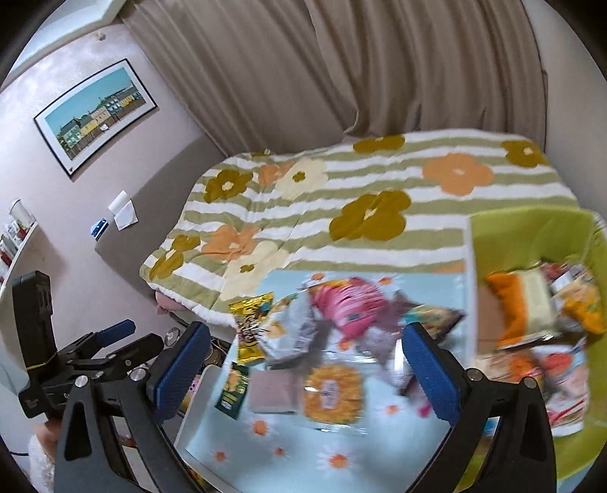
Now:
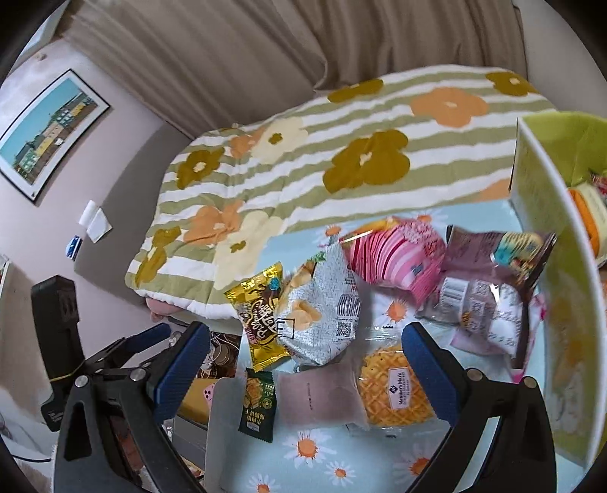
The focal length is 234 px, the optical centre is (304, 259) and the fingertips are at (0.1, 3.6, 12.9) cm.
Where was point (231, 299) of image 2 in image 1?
[233, 310]
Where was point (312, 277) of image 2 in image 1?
[286, 307]
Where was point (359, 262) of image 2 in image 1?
[321, 305]
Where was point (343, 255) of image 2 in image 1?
[309, 298]
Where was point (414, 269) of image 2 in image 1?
[349, 317]
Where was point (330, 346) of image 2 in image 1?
[288, 353]
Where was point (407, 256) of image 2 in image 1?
[347, 308]
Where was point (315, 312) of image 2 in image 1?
[283, 330]
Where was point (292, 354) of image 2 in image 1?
[265, 355]
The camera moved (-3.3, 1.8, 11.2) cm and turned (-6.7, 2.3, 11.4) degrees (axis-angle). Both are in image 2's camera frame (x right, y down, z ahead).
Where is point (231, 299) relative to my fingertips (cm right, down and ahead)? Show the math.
Match in image 1: (233, 310)
Lens distortion: small
Corrected for the turn = (233, 310) rotated by (6.7, -2.3, -11.4) degrees = (233, 296)
Shift in y = 296 - 299 = -3 px, too small to triangulate
Depth ≈ 29.5 cm
Right of the camera ≈ -9.6 cm
Down from the camera ≈ 5.3 cm
From the fingertips = (right, down, depth) - fingertips = (-9.6, 5.3, 29.5) - (0.1, 3.6, 12.9) = (-9.7, 1.7, 16.6) cm
Is that point where the fingertips would close? no
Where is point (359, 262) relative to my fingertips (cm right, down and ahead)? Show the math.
Match in image 1: (321, 305)
Lens distortion: small
Corrected for the turn = (321, 305) rotated by (6.7, -2.3, -11.4) degrees = (317, 274)
Shift in x = 317 - 359 = -42 px
Pixels from centre = 317 - 304 = 13 px
Depth = (focal length · move right - pixels from centre · move ahead) / shift = (234 · (-3.3) - 13 · 11.2) / (-42) = (-772.2 - 145.6) / (-42) = -917.8 / (-42) = 21.9 cm
Right of the camera = (x - centre x) · depth / focal length = (359 - 304) · 21.9 / 234 = 5.1 cm
Down from the camera = (y - centre y) · depth / focal length = (262 - 259) · 21.9 / 234 = 0.3 cm
From the fingertips = (right, down, depth) - fingertips = (5.1, 0.3, 21.9) - (0.1, 3.6, 12.9) = (5.0, -3.3, 9.0) cm
Is that point where the fingertips would close? no
